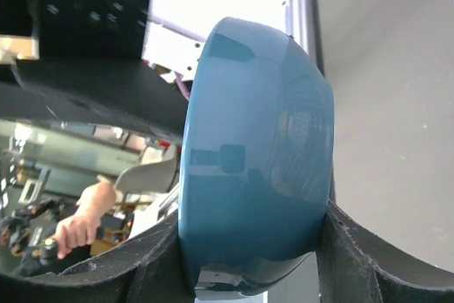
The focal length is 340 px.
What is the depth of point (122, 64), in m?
0.166
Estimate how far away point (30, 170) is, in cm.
513.2
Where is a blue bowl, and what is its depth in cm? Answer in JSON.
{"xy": [259, 138], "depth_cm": 9.6}
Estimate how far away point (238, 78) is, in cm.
9.8
